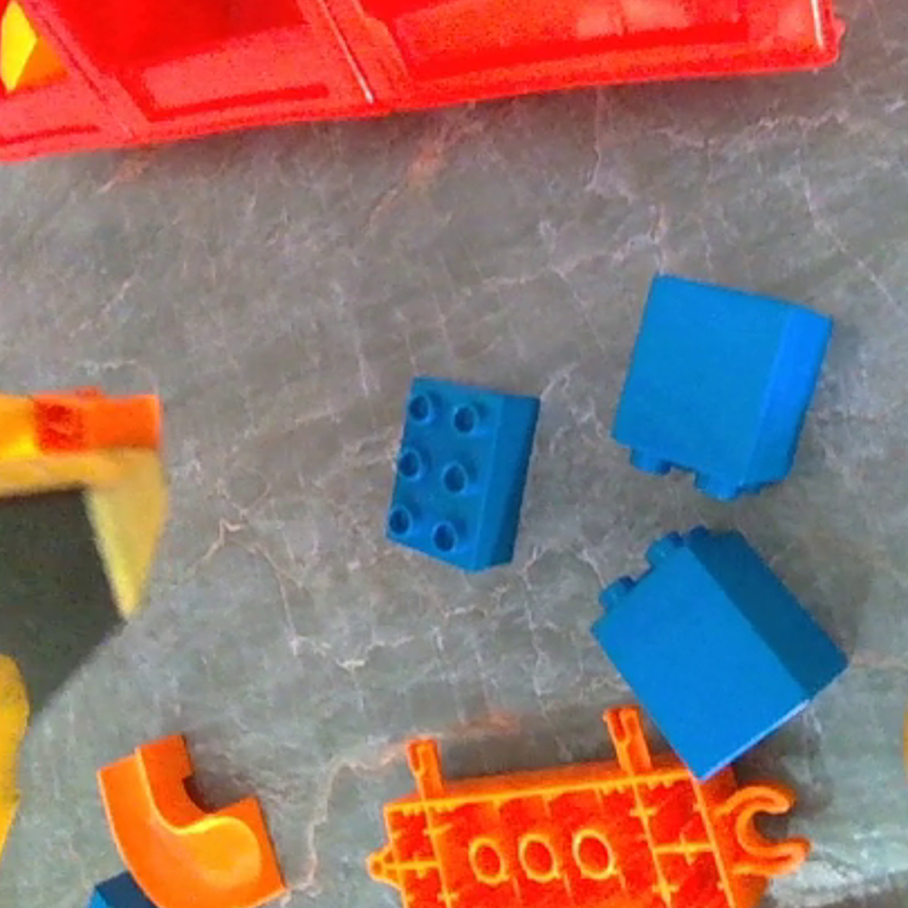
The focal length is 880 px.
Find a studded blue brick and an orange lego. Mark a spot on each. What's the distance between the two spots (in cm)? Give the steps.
Studded blue brick: at (720, 377), depth: about 18.2 cm
Orange lego: at (626, 835), depth: about 20.2 cm
Gap in the image plane: about 10.8 cm
Depth gap = 20.2 - 18.2 = 2.0 cm
Distance = sqrt(gap in the image plane^2 + depth gap^2) = sqrt(10.8^2 + 2.0^2) = 11.0 cm
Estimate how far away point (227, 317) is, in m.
0.330
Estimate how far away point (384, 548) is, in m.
0.277
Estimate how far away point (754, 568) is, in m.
0.198
